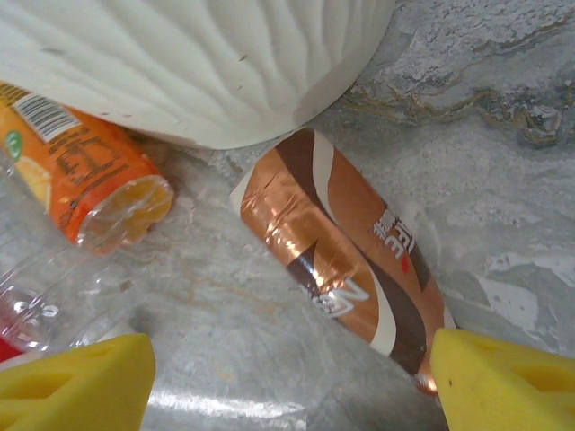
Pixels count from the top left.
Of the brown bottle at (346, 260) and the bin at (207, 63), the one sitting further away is the brown bottle.
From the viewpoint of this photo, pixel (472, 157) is 19.6 centimetres away.
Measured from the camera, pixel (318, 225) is 14.8 centimetres away.
